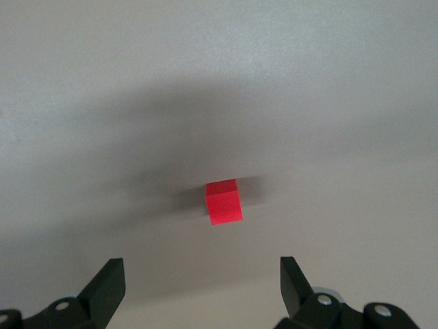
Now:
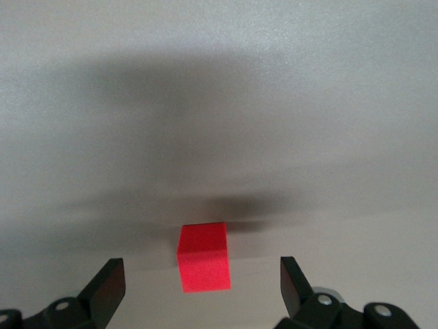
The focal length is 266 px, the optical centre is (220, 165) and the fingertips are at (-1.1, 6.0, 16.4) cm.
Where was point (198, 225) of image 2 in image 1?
[217, 183]
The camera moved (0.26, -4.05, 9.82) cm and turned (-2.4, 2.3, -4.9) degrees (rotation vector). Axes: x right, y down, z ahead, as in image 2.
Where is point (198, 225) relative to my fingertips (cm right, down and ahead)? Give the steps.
Match in image 1: (217, 183)
Lens distortion: small
Without the rotation = (217, 183) rotated by (2.4, -2.3, 4.9) degrees = (205, 171)
Parallax in y = 171 − 225 = -54 px
Pixels from centre = 171 − 165 = 6 px
Depth = (focal length × move down − pixels from centre × move ahead) ÷ parallax = (266 × (-4.05) − 6 × 9.82) ÷ (-54) = (-1077.3 − 58.92) ÷ (-54) = -1136.22 ÷ (-54) = 21.0 cm
Right of the camera = (x − centre x) × depth ÷ focal length = (198 − 220) × 21.0 ÷ 266 = -1.7 cm
Down from the camera = (y − centre y) × depth ÷ focal length = (225 − 165) × 21.0 ÷ 266 = 4.7 cm
From the fingertips = (right, down, depth) − fingertips = (-1.7, 4.7, 21.0) − (-1.1, 6.0, 16.4) = (-0.6, -1.3, 4.6) cm
Between the fingers? no
